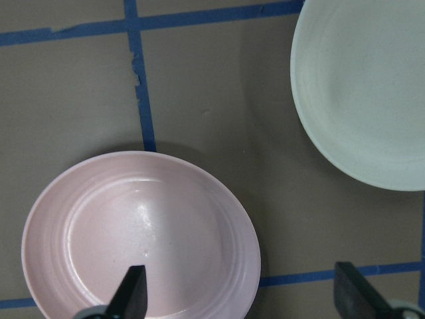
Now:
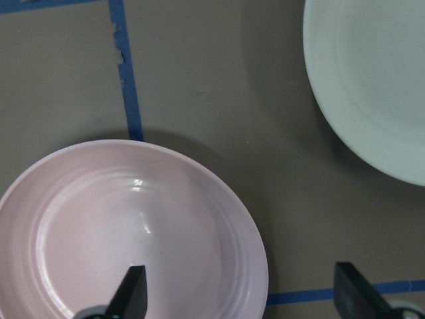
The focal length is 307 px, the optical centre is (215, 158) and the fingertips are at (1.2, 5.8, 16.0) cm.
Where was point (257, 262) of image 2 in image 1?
[251, 251]
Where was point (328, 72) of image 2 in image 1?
[310, 95]
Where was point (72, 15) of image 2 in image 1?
[96, 44]
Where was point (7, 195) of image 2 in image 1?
[41, 197]
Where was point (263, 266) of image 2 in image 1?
[256, 254]
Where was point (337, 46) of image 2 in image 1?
[318, 74]
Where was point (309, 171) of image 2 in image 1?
[295, 175]
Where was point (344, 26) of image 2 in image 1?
[325, 57]
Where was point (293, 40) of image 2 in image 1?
[282, 68]
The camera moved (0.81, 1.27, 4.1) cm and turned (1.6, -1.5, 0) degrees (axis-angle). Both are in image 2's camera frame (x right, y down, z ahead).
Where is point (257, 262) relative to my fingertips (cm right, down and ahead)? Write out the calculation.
Match in image 1: (251, 251)
Lens distortion: small
Corrected for the turn = (251, 251) rotated by (-1.6, 1.5, 0) degrees = (260, 261)
Parallax in x = 260 - 257 = 3 px, too small to triangulate
Depth by eye ≈ 21.6 cm
Right of the camera = (x - centre x) · depth / focal length = (257 - 215) · 21.6 / 307 = 3.0 cm
Down from the camera = (y - centre y) · depth / focal length = (262 - 158) · 21.6 / 307 = 7.3 cm
From the fingertips = (right, down, depth) - fingertips = (3.0, 7.3, 21.6) - (1.2, 5.8, 16.0) = (1.8, 1.5, 5.6) cm
Would closing now pinch that exact spot? no
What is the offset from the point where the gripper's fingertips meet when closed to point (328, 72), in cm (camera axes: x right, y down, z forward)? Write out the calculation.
Match in image 1: (310, 95)
Lens distortion: small
Corrected for the turn = (310, 95) rotated by (-1.6, 1.5, 0) degrees = (318, 103)
Parallax in y = 103 - 72 = 31 px
Pixels from centre = 103 - 158 = -55 px
Depth = (focal length · move down - pixels from centre · move ahead) / parallax = (307 · 1.27 - (-55) · 4.1) / 31 = (389.89 - (-225.5)) / 31 = 615.39 / 31 = 19.9 cm
Right of the camera = (x - centre x) · depth / focal length = (328 - 215) · 19.9 / 307 = 7.3 cm
Down from the camera = (y - centre y) · depth / focal length = (72 - 158) · 19.9 / 307 = -5.6 cm
From the fingertips = (right, down, depth) - fingertips = (7.3, -5.6, 19.9) - (1.2, 5.8, 16.0) = (6.1, -11.4, 3.9) cm
Would closing now pinch that exact spot? no
